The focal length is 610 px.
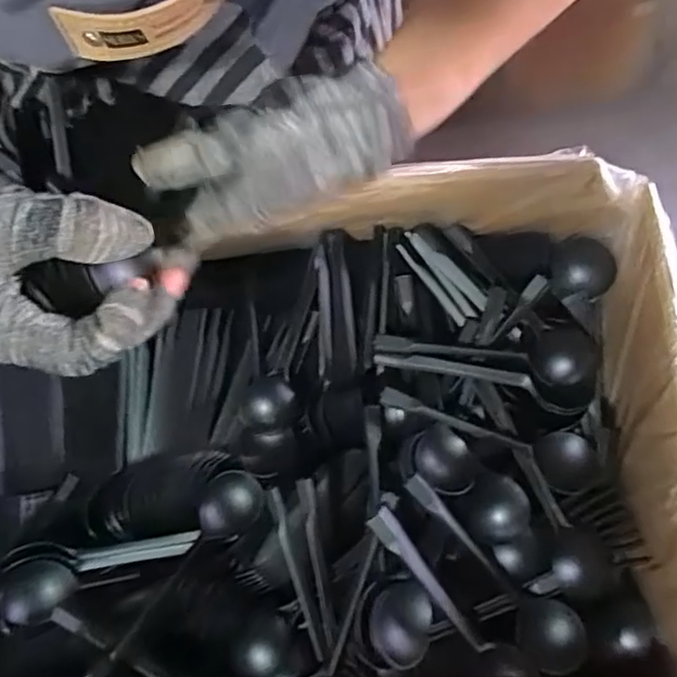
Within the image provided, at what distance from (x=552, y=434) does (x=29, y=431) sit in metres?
0.35

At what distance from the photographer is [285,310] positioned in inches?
16.65

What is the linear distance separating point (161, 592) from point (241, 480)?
0.250 ft

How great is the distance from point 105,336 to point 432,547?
0.22 metres

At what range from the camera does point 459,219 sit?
16.80 inches

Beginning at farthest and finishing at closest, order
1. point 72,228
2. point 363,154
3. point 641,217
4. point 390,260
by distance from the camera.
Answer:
point 390,260 > point 641,217 > point 363,154 > point 72,228

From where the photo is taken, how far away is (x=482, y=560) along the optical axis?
14.39 inches

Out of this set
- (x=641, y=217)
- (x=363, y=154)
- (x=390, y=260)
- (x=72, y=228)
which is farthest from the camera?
(x=390, y=260)

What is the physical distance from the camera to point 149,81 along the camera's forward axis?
268 millimetres

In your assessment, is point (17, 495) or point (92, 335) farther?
point (17, 495)

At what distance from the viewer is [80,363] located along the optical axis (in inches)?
10.31

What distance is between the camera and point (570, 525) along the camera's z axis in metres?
0.38

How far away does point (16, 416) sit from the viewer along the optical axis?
44.0 centimetres

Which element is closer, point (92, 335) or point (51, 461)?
point (92, 335)

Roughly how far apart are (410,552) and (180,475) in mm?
155

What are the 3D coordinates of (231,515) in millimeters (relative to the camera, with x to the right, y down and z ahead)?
(-66, 107, 401)

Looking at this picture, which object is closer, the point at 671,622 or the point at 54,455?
the point at 671,622

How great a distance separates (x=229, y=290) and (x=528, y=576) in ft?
0.87

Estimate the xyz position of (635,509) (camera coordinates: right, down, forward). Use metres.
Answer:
(0.188, 0.105, 0.391)

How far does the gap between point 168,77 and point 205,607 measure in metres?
0.30

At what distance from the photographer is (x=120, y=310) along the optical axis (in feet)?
0.86

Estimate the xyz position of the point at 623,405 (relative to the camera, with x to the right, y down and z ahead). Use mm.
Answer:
(195, 43, 415)

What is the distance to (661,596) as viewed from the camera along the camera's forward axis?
0.38 m
